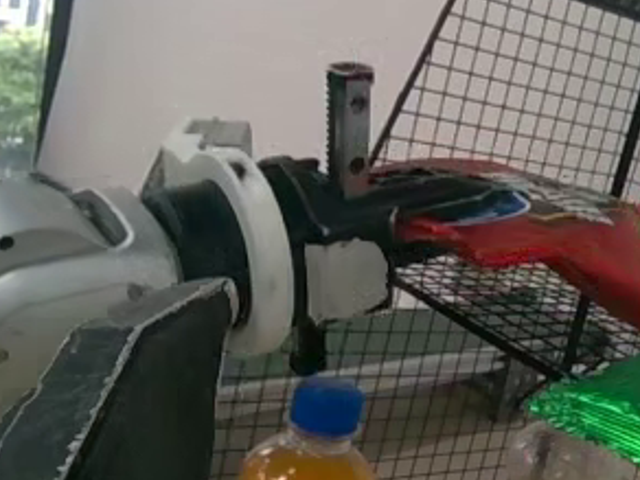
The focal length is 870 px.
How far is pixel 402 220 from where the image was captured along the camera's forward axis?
290 millimetres

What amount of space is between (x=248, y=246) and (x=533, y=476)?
22.6 cm

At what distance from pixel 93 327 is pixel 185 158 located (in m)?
0.209

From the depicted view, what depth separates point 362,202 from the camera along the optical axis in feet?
0.933

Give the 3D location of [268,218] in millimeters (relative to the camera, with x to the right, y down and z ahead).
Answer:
(-14, -7, 264)

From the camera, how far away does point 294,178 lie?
28.1cm

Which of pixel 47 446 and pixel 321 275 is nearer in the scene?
pixel 47 446

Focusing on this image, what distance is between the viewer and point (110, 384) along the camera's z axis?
0.075 meters

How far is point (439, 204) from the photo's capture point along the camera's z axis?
0.987 feet

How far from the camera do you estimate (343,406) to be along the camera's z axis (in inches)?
13.71

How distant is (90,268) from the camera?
24.1 centimetres

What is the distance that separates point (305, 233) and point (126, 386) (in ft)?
0.655

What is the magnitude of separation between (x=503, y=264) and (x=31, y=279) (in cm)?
14.3

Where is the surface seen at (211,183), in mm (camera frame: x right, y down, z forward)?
(-32, -17, 273)

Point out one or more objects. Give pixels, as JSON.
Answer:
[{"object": "red bag", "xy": [573, 250]}]

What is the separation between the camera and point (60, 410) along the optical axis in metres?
0.072
